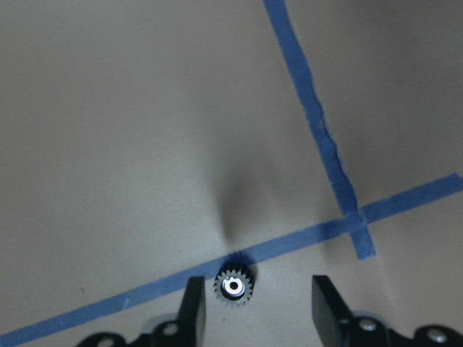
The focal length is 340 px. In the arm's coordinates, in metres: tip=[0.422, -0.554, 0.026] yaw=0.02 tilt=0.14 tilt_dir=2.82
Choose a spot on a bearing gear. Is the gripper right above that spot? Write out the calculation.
Bearing gear: pixel (234, 283)
Where the gripper would land: (261, 273)
Error right in the image ≈ -0.015 m
Error up in the image ≈ -0.005 m
Image right, in the arm's axes = (cos(yaw), sin(yaw)) = (cos(0.02), sin(0.02)) = (1.000, 0.020)
Image up, in the arm's axes = (-sin(yaw), cos(yaw)) = (-0.020, 1.000)
Move = error right × image right + error up × image up = -0.015 × (1.000, 0.020) + (-0.005) × (-0.020, 1.000) = (-0.015, -0.005) m
Goal = tip + move = (0.422, -0.554) + (-0.015, -0.005) = (0.407, -0.559) m
Length of the move = √((-0.015)² + (-0.005)²) = 0.016 m
Lined up (within 0.02 m)? 0.016 < 0.02, so yes
